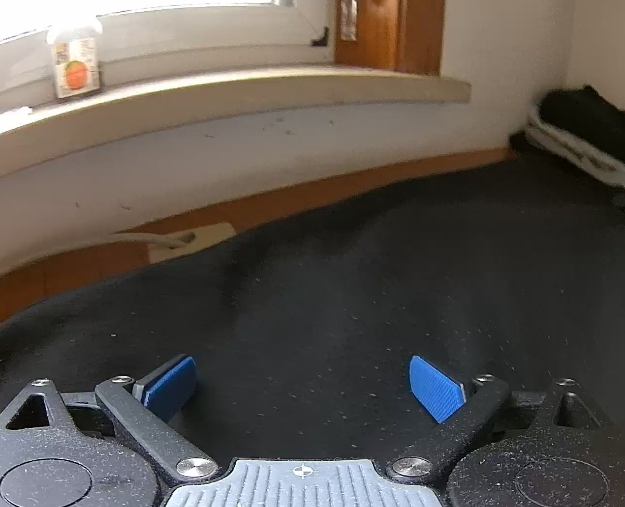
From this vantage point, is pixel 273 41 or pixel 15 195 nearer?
pixel 15 195

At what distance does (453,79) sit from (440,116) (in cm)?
7.4

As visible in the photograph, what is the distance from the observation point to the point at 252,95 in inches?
9.79

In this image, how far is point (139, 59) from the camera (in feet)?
0.946

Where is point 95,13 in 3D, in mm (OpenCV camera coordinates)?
(-209, -239, 255)

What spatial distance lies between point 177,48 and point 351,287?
0.958 ft

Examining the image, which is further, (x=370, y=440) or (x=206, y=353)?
(x=206, y=353)

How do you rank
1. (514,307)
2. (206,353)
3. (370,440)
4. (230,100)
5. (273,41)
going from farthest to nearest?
(273,41) > (230,100) > (514,307) > (206,353) > (370,440)

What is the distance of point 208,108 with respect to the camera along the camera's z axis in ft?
0.768

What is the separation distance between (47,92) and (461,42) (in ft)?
1.585

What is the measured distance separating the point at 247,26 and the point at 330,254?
0.286 meters

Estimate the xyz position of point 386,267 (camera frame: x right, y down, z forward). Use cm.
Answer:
(4.3, 0.8, 21.0)

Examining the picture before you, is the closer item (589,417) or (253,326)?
(589,417)

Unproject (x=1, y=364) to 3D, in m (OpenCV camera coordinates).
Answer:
(-0.137, 0.048, 0.113)

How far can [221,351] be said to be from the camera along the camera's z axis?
154 mm

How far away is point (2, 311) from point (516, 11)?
754 mm

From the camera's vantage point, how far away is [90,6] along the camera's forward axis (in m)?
0.247

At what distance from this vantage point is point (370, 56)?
0.376 meters

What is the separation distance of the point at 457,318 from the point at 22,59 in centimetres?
39.1

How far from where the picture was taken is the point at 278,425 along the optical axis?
12.9 cm

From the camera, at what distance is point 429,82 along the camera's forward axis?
350 millimetres

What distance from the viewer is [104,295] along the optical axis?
156 millimetres

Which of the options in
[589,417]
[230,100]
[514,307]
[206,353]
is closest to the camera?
[589,417]
